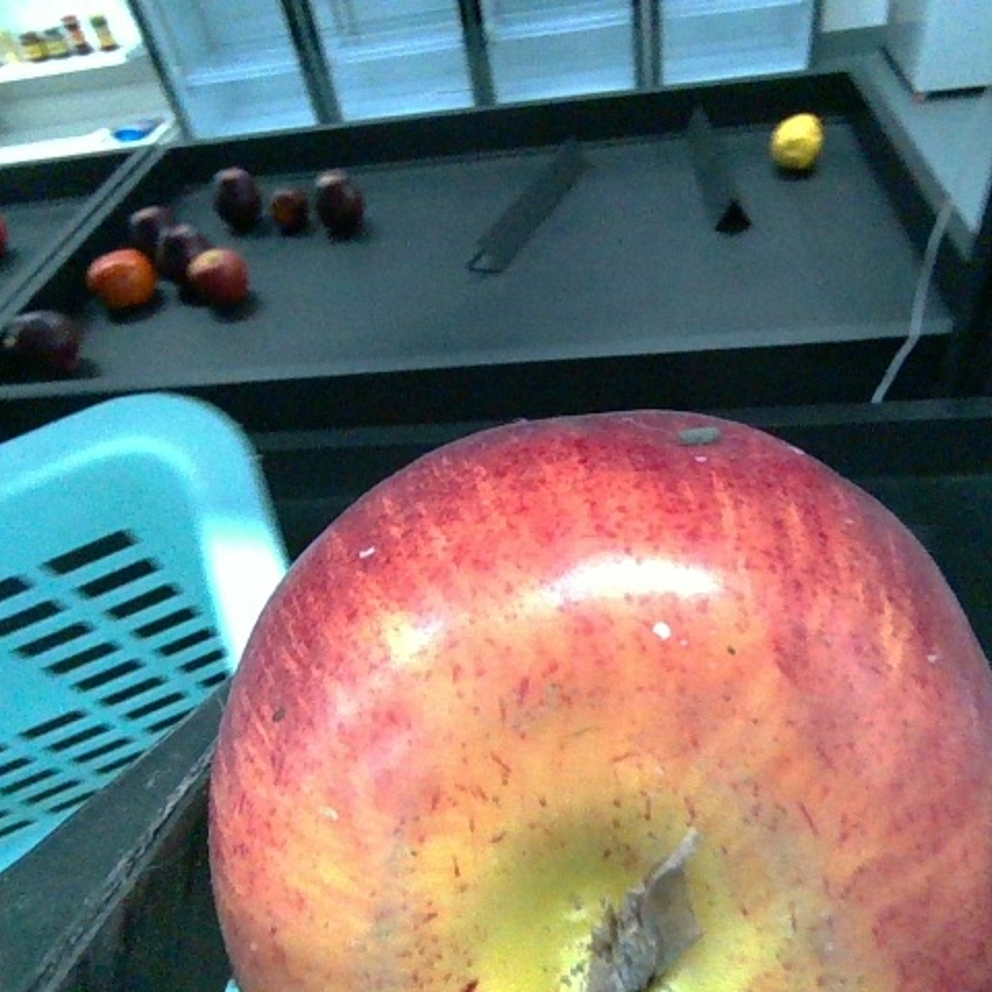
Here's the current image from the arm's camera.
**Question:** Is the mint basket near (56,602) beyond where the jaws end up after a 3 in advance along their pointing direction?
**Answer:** yes

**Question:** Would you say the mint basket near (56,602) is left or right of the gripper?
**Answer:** left

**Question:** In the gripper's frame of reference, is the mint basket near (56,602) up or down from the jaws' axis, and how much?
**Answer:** 3.1 in down

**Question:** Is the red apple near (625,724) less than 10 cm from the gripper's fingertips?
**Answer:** yes

